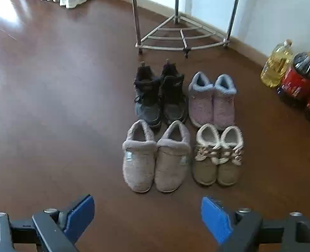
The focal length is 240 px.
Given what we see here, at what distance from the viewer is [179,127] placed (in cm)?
93.4

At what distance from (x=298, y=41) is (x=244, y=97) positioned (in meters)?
0.406

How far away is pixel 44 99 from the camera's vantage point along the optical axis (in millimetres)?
1131

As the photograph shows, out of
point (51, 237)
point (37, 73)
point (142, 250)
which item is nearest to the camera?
point (51, 237)

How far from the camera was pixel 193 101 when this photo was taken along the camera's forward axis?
1.027 m

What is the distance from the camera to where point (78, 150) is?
989mm

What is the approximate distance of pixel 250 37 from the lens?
115.1 centimetres

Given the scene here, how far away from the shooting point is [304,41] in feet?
3.009

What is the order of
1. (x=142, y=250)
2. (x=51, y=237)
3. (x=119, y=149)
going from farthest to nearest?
(x=119, y=149), (x=142, y=250), (x=51, y=237)

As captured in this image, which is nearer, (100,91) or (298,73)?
(298,73)

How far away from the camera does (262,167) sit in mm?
936

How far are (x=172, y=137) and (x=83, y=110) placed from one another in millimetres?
457

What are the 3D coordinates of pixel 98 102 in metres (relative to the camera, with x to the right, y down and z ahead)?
(-0.267, -0.118, 1.107)

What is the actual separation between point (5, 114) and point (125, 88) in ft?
2.227

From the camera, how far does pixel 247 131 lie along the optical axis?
101.8 cm

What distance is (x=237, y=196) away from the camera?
882 mm

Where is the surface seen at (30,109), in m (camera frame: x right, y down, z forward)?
(-0.643, -0.094, 1.104)

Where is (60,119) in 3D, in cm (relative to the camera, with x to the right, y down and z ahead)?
(-45.0, -3.6, 106.7)

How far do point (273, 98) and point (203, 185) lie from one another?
601 millimetres

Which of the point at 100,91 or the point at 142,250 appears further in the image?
the point at 100,91

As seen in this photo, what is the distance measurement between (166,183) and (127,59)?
0.701m

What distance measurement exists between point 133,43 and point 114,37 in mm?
139

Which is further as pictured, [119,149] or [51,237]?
[119,149]
